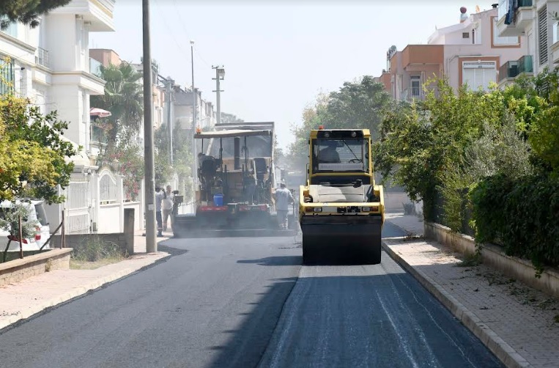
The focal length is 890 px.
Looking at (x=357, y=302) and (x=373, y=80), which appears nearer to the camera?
(x=357, y=302)

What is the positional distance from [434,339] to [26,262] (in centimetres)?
1007

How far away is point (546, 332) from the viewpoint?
986 centimetres

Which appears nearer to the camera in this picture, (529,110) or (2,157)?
(2,157)

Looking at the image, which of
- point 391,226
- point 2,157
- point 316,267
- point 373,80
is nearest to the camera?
point 2,157

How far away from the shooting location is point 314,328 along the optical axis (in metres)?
11.0

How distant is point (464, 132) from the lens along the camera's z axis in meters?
26.5

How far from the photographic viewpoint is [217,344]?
32.6 ft

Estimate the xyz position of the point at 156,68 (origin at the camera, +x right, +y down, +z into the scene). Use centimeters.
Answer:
(-1102, -1033, 7975)

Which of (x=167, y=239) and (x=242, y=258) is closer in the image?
(x=242, y=258)

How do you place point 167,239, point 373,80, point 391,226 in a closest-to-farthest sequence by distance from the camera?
point 167,239 → point 391,226 → point 373,80

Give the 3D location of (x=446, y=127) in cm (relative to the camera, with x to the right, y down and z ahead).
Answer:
(507, -170, 2702)

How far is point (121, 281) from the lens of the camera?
1773cm

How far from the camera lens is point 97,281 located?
1703cm

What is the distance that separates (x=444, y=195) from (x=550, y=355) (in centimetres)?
1543

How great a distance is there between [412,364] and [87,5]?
3265cm

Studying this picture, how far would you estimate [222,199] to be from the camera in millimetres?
32031

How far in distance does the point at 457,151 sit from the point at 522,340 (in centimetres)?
1699

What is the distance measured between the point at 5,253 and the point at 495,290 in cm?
1019

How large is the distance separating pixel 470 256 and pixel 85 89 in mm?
26120

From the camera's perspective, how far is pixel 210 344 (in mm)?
10000

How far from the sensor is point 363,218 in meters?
19.8

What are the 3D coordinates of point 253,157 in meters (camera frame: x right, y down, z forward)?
(-0.97, -0.96, 32.91)
